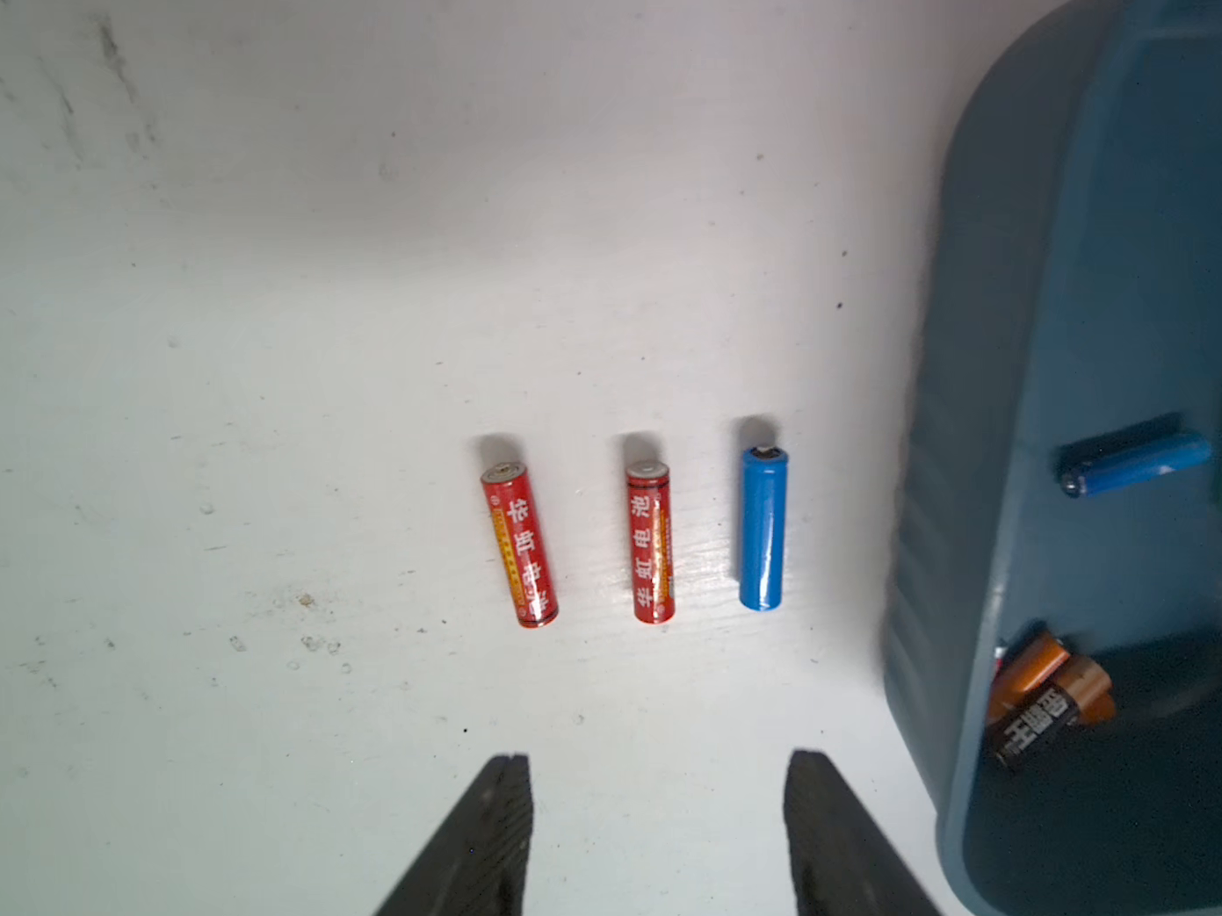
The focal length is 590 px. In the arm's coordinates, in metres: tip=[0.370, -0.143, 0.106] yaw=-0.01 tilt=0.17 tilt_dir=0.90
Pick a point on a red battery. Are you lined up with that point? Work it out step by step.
Red battery: pixel (506, 482)
Where the gripper would land: (637, 532)
Gap right in the picture ~ -0.036 m
Gap up in the picture ~ 0.017 m
Picture right, in the arm's axes = (cos(yaw), sin(yaw)) = (cos(-0.01), sin(-0.01)) = (1.000, -0.010)
Picture up, in the arm's axes = (-sin(yaw), cos(yaw)) = (0.010, 1.000)
Move = gap right * picture right + gap up * picture up = -0.036 * (1.000, -0.010) + 0.017 * (0.010, 1.000) = (-0.036, 0.017) m
New position = tip + move = (0.370, -0.143) + (-0.036, 0.017) = (0.334, -0.126) m
Length of the move = sqrt((-0.036)**2 + 0.017**2) = 0.040 m
Lined up (within 0.02 m)? 0.040 >= 0.02, so no
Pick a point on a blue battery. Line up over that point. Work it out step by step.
Blue battery: pixel (763, 460)
Where the gripper would land: (637, 532)
Gap right in the picture ~ 0.038 m
Gap up in the picture ~ 0.018 m
Picture right, in the arm's axes = (cos(yaw), sin(yaw)) = (cos(-0.01), sin(-0.01)) = (1.000, -0.010)
Picture up, in the arm's axes = (-sin(yaw), cos(yaw)) = (0.010, 1.000)
Move = gap right * picture right + gap up * picture up = 0.038 * (1.000, -0.010) + 0.018 * (0.010, 1.000) = (0.038, 0.018) m
New position = tip + move = (0.370, -0.143) + (0.038, 0.018) = (0.408, -0.125) m
Length of the move = sqrt(0.038**2 + 0.018**2) = 0.042 m
Lined up already (within 0.02 m)? 0.042 >= 0.02, so no
